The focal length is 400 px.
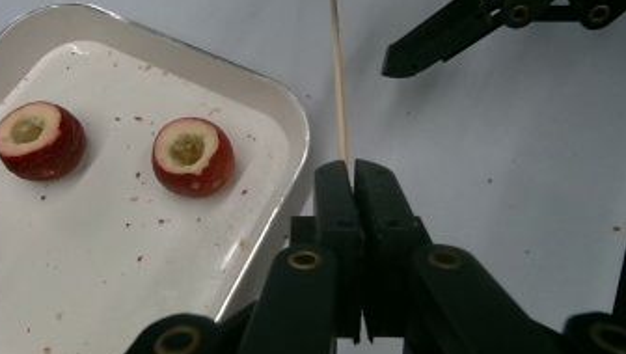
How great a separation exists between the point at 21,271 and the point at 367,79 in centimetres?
16.4

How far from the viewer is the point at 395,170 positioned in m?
0.171

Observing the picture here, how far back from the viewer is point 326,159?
0.173 m

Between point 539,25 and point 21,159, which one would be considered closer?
point 21,159

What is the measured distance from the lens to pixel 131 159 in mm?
169

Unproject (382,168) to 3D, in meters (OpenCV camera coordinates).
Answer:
(0.017, -0.002, 0.099)

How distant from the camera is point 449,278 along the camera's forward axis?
6.4 cm

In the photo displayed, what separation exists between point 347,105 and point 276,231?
6.6cm

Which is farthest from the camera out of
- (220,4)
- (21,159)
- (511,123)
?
(220,4)

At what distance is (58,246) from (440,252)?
5.89 inches

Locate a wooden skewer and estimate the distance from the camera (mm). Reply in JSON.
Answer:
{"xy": [338, 79], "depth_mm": 184}

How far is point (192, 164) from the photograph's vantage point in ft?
0.487

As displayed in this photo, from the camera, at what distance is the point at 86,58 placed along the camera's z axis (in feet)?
0.619

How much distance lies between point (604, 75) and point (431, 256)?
0.175m

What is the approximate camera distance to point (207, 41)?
196 millimetres

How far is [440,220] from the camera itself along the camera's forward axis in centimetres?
16.3

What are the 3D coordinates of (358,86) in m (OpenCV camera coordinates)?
(0.021, -0.042, 0.186)

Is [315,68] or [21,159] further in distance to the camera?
[315,68]
